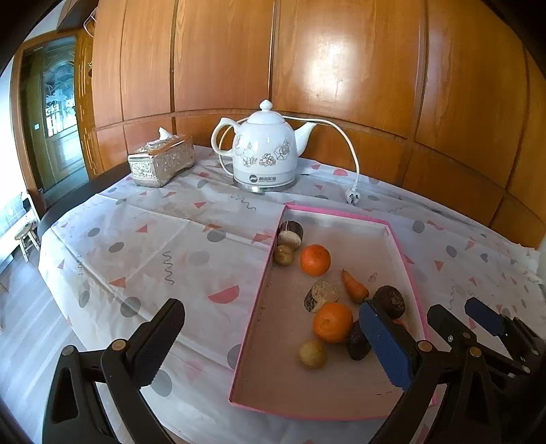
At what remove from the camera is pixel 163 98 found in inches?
21.76

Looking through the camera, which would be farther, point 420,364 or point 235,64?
point 235,64

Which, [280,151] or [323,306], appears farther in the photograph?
[280,151]

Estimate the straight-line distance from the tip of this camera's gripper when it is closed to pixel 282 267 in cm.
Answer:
13.3

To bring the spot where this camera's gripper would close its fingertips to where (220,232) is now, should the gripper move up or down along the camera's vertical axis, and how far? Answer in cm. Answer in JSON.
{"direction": "up", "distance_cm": 4.3}

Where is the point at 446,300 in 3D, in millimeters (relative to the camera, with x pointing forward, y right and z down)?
(223, 264, 95)

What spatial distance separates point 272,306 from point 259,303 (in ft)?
0.064

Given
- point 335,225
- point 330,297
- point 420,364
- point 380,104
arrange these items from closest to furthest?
1. point 420,364
2. point 330,297
3. point 335,225
4. point 380,104

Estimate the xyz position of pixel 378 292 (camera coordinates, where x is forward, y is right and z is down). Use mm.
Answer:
(209, 121, 62)

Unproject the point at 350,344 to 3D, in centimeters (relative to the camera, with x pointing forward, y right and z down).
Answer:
(16.0, 7.1, 9.4)

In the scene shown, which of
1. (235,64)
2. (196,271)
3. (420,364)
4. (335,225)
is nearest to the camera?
(420,364)

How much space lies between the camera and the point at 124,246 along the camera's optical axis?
0.282 m

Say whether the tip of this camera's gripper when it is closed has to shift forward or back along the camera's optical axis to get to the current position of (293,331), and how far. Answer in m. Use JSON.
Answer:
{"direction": "forward", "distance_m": 0.063}

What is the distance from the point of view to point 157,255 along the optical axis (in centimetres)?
27.2

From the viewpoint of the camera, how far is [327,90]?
1.324 ft

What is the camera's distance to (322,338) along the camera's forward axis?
6.91 inches

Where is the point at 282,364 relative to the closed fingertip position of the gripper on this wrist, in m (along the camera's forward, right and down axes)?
(0.036, 0.010, 0.080)

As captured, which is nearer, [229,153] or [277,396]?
[277,396]

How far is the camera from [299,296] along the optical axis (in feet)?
0.751

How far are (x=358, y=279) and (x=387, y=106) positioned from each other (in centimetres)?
41.8

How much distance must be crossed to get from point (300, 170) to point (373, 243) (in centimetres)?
28.7

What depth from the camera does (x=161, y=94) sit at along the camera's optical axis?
54.4cm

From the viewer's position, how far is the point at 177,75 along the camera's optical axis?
0.486 m

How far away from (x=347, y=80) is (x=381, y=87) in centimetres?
8.2

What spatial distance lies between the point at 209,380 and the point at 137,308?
120 millimetres

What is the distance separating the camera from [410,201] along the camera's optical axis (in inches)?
17.85

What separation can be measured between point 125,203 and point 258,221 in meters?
0.320
